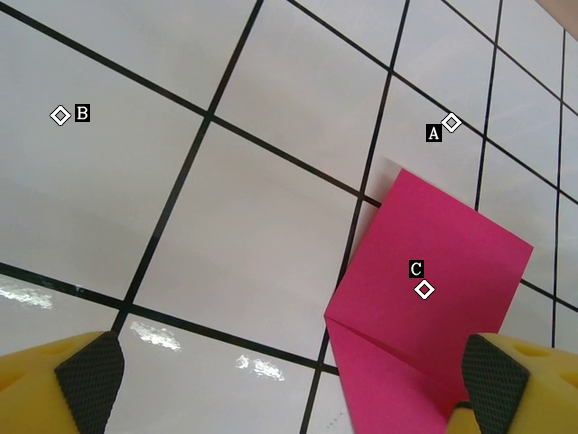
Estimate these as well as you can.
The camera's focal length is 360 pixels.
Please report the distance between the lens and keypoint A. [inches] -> ~10.6 inches
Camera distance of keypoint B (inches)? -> ~6.0 inches
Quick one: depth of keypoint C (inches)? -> ~8.7 inches
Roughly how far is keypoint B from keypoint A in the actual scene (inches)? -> ~9.9 inches
